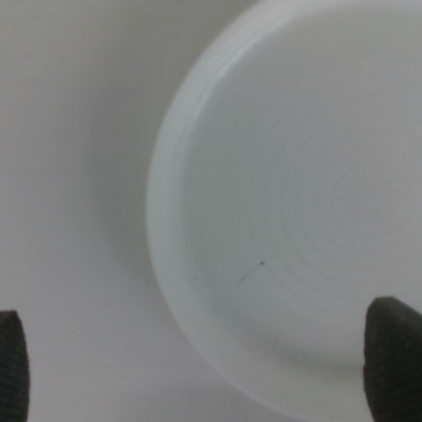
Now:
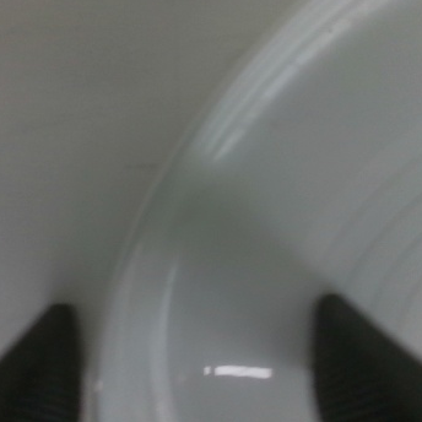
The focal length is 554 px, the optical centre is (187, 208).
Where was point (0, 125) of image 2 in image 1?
[109, 119]
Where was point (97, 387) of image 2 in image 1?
[150, 256]
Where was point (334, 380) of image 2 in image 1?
on the gripper
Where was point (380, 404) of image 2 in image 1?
on the gripper
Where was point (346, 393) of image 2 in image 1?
on the gripper
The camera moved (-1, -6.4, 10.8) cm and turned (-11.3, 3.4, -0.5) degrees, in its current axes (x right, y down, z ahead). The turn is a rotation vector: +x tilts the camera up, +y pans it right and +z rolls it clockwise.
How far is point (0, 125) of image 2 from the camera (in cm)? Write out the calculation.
Same point in image 1: (109, 119)
Lens distortion: small
Corrected for the turn = (109, 119) rotated by (11.3, -3.4, 0.5) degrees = (71, -1)
Parallax in y = -1 - 125 = -126 px
Pixels from centre = -1 - 208 = -209 px
Depth = (focal length · move down - pixels from centre · move ahead) / parallax = (554 · (-6.4) - (-209) · 10.8) / (-126) = (-3545.6 - (-2257.2)) / (-126) = -1288.4 / (-126) = 10.2 cm
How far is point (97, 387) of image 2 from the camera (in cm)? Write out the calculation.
Same point in image 1: (150, 256)
Lens distortion: small
Corrected for the turn = (150, 256) rotated by (11.3, -3.4, 0.5) degrees = (117, 146)
Parallax in y = 146 - 387 = -241 px
Pixels from centre = 146 - 208 = -62 px
Depth = (focal length · move down - pixels from centre · move ahead) / parallax = (554 · (-6.4) - (-62) · 10.8) / (-241) = (-3545.6 - (-669.6)) / (-241) = -2876 / (-241) = 11.9 cm
